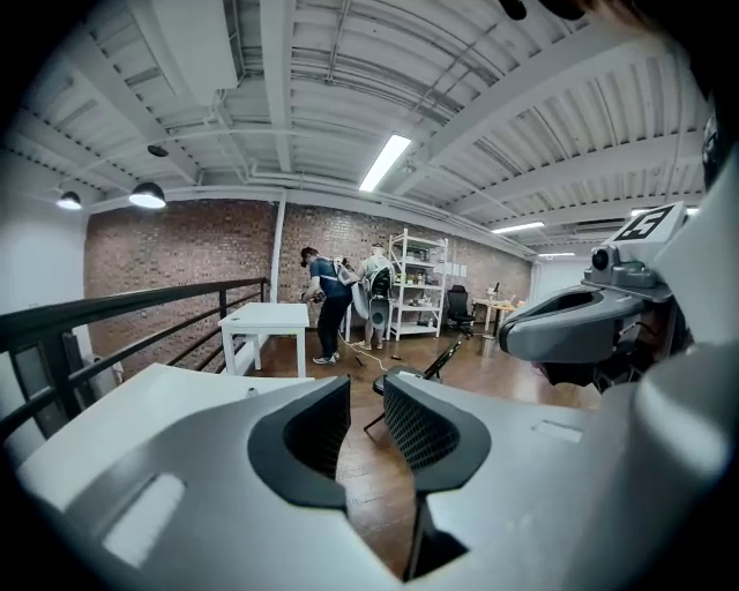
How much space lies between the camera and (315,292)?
6.401 ft

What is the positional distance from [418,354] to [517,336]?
265.3cm

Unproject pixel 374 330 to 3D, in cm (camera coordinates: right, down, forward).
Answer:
(5.9, 59.5, 269.9)

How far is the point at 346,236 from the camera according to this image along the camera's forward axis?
10.746 feet

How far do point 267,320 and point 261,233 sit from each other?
241.8 cm

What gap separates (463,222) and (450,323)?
2.388 m

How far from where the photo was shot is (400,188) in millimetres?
2687

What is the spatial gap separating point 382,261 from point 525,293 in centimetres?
591.1

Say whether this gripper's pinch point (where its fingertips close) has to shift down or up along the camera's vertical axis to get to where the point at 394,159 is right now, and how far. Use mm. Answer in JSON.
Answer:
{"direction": "up", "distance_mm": 1529}

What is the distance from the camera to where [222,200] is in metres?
2.437

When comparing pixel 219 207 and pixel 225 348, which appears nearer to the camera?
pixel 225 348

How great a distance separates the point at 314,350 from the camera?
2426 mm

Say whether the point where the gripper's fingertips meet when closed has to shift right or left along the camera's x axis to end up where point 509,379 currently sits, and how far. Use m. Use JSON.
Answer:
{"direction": "right", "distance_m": 1.782}

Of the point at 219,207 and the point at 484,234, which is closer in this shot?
the point at 219,207

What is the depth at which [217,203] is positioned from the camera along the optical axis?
241.2 centimetres

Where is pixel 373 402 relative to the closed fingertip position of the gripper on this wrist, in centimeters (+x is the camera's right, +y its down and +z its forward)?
(1.6, 95.7, 134.5)

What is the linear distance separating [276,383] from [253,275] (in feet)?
9.952

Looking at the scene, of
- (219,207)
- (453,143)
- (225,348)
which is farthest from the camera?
(219,207)

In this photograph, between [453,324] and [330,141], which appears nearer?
[330,141]

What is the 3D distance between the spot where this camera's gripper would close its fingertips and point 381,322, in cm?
244.3

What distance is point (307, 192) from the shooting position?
2.876 meters

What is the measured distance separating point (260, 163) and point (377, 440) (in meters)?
4.092

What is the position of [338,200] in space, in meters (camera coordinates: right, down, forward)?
(-0.608, -1.762, 3.061)

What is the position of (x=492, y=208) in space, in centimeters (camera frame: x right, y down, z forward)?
(265.6, -185.4, 315.3)

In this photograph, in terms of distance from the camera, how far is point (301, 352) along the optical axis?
1.144m

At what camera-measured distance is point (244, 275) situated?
9.011 ft

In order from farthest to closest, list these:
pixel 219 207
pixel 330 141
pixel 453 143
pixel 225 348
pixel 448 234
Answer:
1. pixel 448 234
2. pixel 219 207
3. pixel 330 141
4. pixel 453 143
5. pixel 225 348
